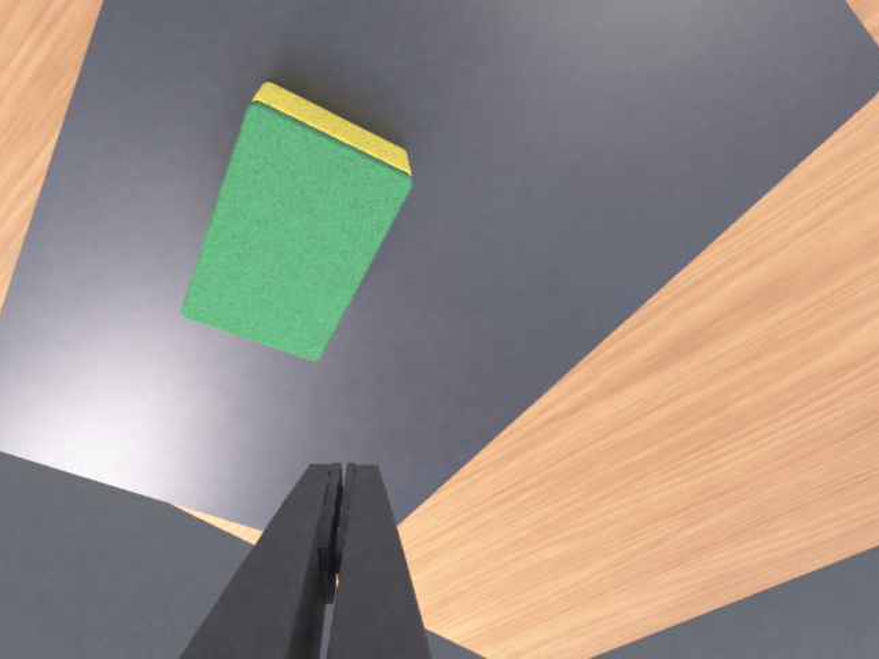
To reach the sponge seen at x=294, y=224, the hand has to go left.
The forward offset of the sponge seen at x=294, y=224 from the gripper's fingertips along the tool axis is 16 centimeters.
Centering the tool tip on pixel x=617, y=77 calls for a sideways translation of 11 centimeters right.
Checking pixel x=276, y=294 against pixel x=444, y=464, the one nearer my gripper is pixel x=276, y=294.
